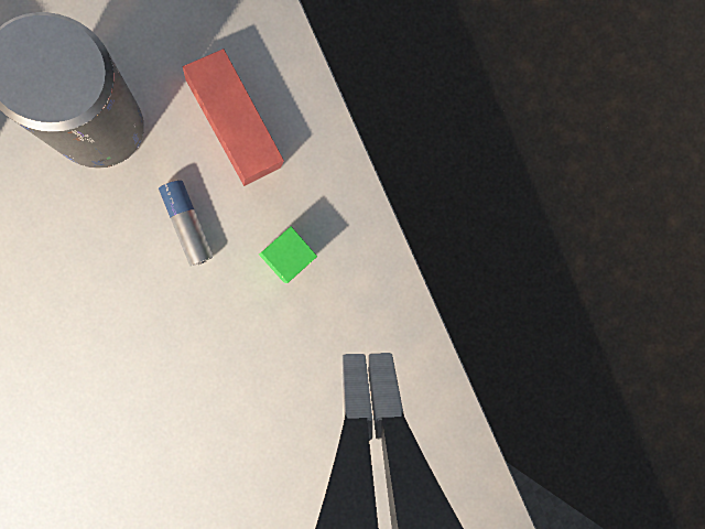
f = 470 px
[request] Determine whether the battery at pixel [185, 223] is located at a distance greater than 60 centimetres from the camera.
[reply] No.
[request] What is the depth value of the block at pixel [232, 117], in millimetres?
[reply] 383 millimetres.
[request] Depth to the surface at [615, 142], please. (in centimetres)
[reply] 56 centimetres.
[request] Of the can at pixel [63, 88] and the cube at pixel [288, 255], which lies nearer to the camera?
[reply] The can.
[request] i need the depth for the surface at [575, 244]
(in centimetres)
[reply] 70 centimetres.
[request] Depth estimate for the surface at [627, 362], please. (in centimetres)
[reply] 71 centimetres.
